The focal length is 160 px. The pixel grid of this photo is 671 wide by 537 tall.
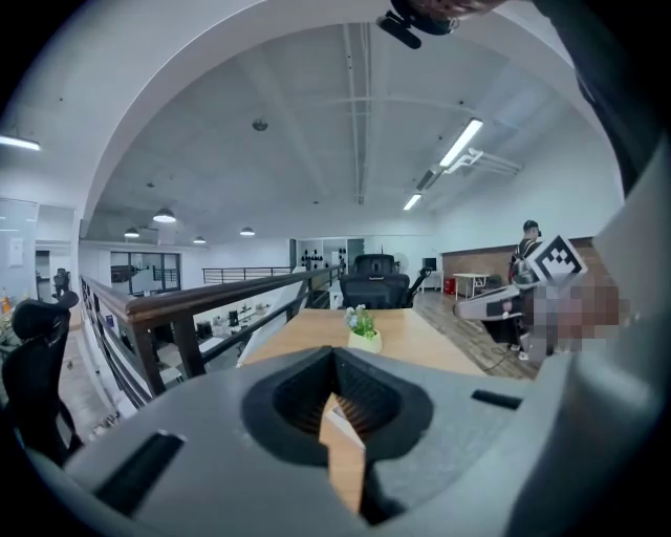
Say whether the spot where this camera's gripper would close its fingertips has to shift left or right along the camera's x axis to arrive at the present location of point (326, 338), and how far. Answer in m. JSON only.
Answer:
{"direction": "left", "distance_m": 0.046}

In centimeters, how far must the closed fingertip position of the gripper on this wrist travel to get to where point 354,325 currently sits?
46.8

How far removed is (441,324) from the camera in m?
2.453

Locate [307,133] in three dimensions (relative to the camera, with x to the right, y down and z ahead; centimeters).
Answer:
(-49.8, -246.6, 235.8)

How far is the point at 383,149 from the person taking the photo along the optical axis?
277.3cm

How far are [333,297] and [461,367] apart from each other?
1.693 m

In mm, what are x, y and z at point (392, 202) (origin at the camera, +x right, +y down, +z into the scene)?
(1994, -2268, 5069)

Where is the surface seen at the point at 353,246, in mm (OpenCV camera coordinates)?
(620, -704, 5145)

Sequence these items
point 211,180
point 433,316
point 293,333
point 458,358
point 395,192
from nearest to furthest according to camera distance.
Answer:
point 458,358 → point 293,333 → point 433,316 → point 211,180 → point 395,192

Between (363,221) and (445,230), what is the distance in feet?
9.575

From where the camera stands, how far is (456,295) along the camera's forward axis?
4093 mm

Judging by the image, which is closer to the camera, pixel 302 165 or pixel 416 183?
pixel 302 165

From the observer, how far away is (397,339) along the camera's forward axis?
0.644 meters

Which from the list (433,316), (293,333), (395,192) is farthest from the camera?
(395,192)

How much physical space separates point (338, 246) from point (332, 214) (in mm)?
1106

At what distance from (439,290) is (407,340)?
18.674 ft

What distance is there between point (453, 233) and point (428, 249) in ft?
3.281

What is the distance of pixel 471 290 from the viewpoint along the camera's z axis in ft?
12.366

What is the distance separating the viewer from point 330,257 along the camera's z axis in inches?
206.30

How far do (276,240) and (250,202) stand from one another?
62.31 inches

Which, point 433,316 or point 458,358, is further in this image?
point 433,316

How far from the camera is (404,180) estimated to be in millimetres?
3932

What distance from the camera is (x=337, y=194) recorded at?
193.01 inches

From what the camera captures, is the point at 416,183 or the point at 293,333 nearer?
the point at 293,333

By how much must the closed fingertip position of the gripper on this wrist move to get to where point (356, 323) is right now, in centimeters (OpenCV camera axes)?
(7.0, 14.2, 42.8)

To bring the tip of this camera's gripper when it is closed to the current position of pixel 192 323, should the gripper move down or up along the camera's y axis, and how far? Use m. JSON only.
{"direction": "down", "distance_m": 0.123}

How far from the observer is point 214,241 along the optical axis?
16.127ft
